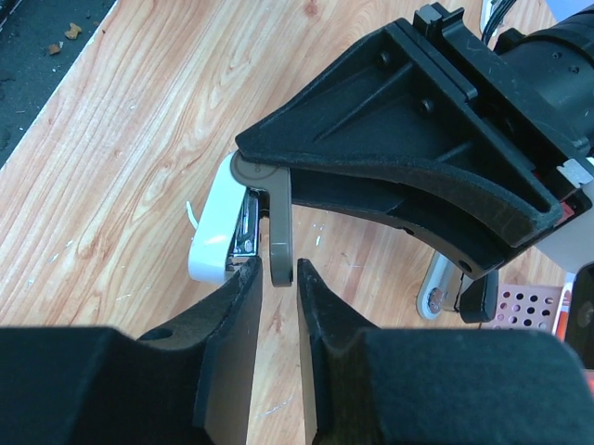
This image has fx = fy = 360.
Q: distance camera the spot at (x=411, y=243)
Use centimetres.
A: 37.8 centimetres
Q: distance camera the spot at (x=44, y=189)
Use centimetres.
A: 20.3 centimetres
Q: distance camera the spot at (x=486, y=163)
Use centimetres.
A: 12.6 centimetres
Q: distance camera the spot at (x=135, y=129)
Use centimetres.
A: 23.0 centimetres
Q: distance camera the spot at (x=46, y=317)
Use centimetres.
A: 20.3 centimetres
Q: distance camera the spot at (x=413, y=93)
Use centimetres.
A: 14.5 centimetres
